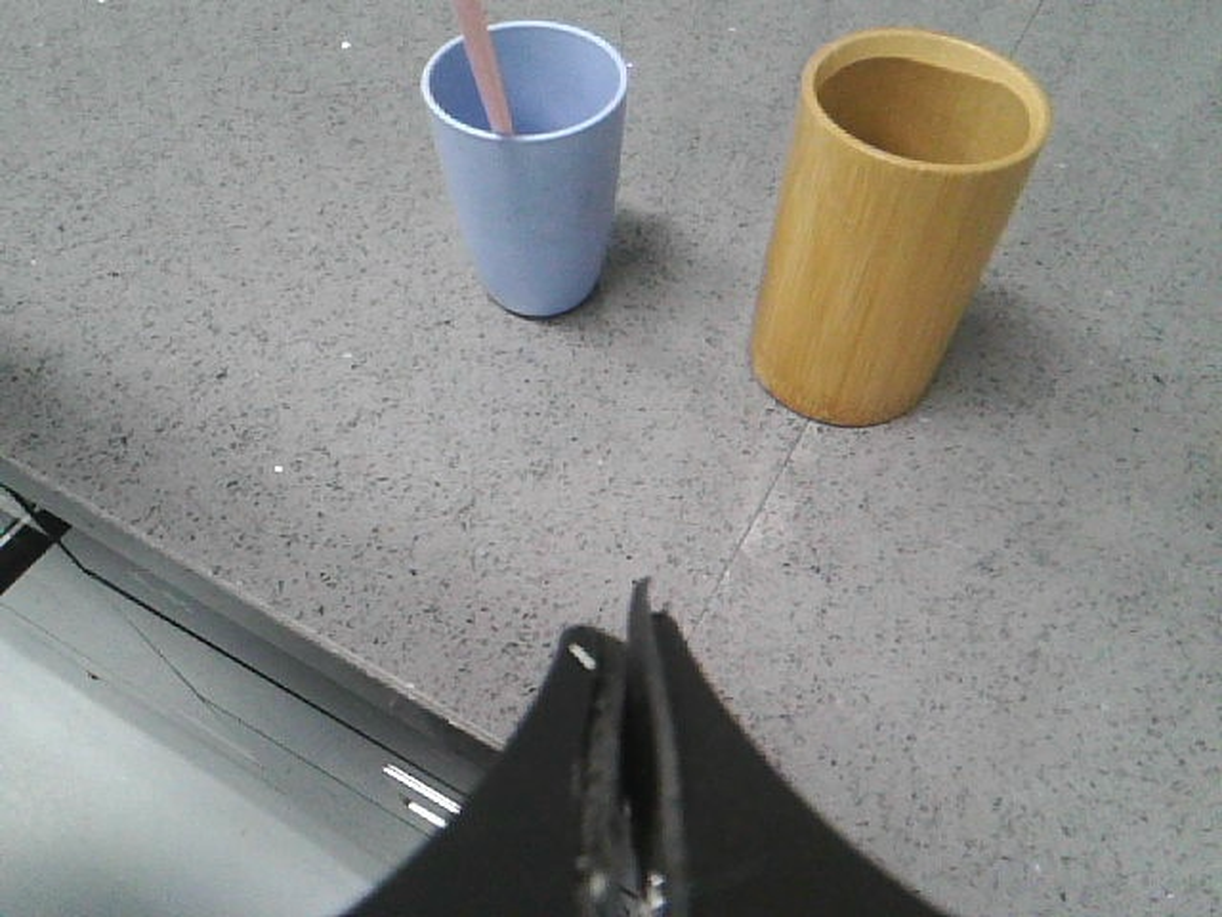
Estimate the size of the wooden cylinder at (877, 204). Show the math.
Physical size ≈ 14.8 cm
Edges: (785, 403), (955, 39)
Apparent size = √((955 − 785)² + (403 − 39)²) = 402 px
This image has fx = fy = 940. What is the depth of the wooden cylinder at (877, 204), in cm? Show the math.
Distance from the camera = focal length × physical size / apparent size = 940 × 14.8 / 402 = 34.6 cm
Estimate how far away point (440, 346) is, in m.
0.422
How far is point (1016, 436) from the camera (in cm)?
39.4
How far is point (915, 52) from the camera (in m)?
0.340
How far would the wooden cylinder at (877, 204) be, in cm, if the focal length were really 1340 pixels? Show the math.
Distance from the camera = focal length × physical size / apparent size = 1340 × 14.8 / 402 = 49.3 cm
